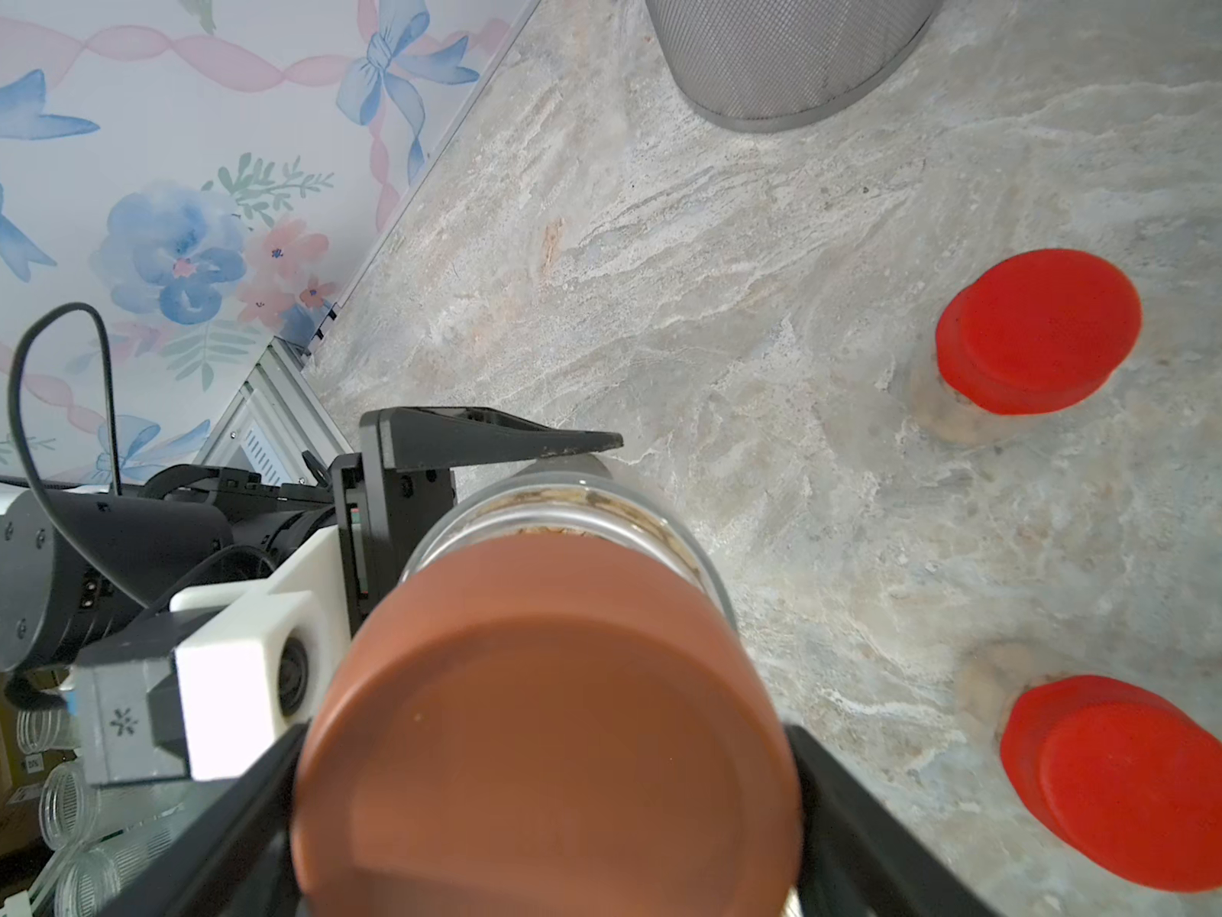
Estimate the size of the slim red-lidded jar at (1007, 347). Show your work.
True size ≈ 14.0 cm
Endpoints: (910, 396), (1132, 286)
Size in pixels = √((1132 − 910)² + (396 − 286)²) = 248 px
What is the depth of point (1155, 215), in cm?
32.5
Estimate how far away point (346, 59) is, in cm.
54.3
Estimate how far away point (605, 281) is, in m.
0.49
